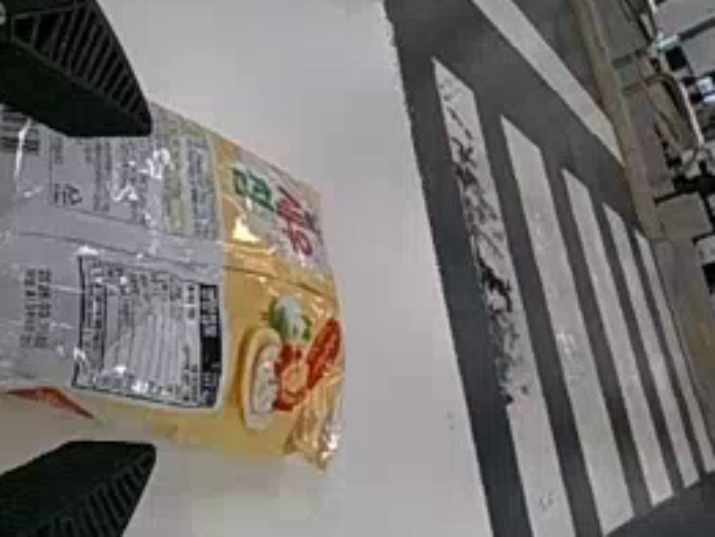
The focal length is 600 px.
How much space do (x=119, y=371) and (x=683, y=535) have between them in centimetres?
445.4

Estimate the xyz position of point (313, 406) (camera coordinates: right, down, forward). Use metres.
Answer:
(-0.024, 0.075, 0.319)

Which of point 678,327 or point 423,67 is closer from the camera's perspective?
point 423,67

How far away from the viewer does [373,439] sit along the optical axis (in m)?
0.423

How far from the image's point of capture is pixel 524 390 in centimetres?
249.5

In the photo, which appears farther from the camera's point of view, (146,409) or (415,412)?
(415,412)

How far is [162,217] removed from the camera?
0.862 feet

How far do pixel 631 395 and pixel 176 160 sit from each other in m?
4.024

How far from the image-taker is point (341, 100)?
54.0 centimetres

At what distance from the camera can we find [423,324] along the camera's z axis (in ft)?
1.724

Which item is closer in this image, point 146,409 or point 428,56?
point 146,409

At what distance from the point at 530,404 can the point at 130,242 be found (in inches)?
96.57

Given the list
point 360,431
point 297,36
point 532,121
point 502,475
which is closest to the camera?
point 360,431

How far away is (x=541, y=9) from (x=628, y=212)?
2007 mm

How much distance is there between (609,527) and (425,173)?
6.241 ft

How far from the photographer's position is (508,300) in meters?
2.656

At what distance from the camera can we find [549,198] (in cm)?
363.5

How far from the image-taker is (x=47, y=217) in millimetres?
225

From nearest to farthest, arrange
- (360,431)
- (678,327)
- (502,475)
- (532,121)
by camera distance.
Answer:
(360,431) → (502,475) → (532,121) → (678,327)

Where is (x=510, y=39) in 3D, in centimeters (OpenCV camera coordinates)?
(104.8, -156.4, 408.5)

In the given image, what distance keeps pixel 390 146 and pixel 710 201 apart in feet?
29.146

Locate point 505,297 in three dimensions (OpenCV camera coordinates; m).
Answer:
(0.659, 0.129, 2.645)

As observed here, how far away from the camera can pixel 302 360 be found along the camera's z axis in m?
0.299
